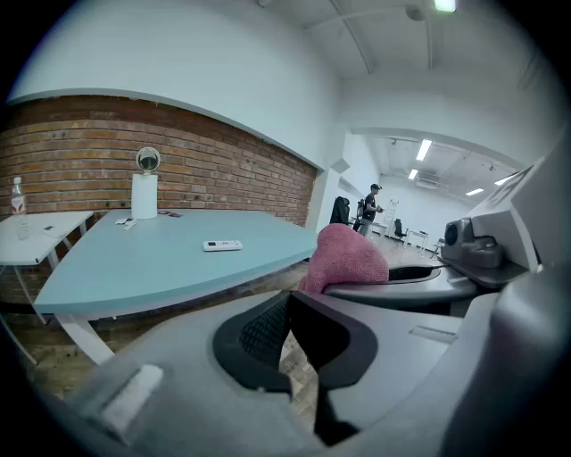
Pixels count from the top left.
The 3D distance between point (352, 186) and point (374, 125) comes to 1.57 metres.
Along the camera's viewing axis, point (332, 152) is 1.73 metres out.
Point (234, 122) sits 0.80 metres from the camera.
